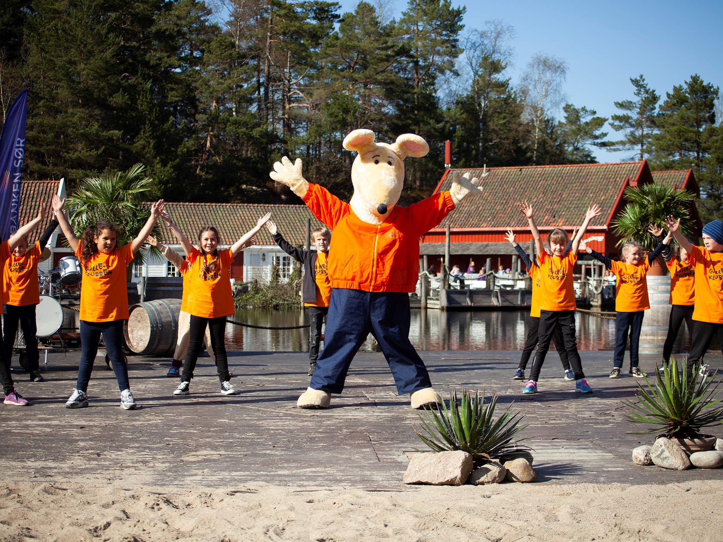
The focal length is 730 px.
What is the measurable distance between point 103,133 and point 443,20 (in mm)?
27634

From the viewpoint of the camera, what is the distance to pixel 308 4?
160ft

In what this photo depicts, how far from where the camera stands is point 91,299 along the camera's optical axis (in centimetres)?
646

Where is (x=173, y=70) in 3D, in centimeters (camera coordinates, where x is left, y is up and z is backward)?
(1119, 1195, -4374)

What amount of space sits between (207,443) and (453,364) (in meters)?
5.54

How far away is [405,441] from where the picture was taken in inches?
213

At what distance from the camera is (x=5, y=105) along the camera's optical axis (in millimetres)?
37572

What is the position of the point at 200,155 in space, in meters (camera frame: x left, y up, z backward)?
(9.98, 7.16, -45.59)

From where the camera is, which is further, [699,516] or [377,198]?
[377,198]

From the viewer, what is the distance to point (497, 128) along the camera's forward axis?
176 feet

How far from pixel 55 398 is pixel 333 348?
2840mm

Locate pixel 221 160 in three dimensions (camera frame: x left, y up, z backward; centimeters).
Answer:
(832, 656, -4371)

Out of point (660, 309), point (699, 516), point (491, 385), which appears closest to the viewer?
point (699, 516)

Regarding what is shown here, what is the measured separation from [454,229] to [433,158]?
11791 mm

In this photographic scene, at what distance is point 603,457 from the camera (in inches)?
195

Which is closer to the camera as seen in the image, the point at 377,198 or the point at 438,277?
the point at 377,198

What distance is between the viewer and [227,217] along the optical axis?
124ft

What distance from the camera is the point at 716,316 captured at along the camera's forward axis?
6.91 meters

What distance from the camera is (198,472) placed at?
4557 mm

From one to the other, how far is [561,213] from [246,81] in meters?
21.8

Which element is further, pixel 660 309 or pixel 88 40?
pixel 88 40

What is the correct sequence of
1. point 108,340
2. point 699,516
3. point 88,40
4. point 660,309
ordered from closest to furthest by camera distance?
point 699,516, point 108,340, point 660,309, point 88,40

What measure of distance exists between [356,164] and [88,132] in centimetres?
3140
